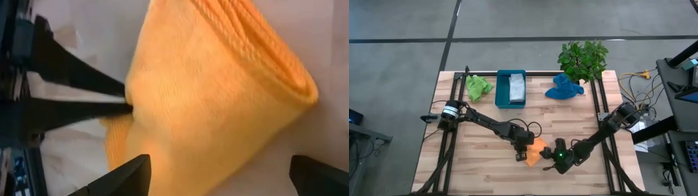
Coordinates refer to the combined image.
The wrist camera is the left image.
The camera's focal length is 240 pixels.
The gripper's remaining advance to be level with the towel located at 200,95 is 2.3 centimeters.
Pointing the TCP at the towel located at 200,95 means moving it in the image up.
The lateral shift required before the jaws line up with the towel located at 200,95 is 1.3 centimeters to the left.
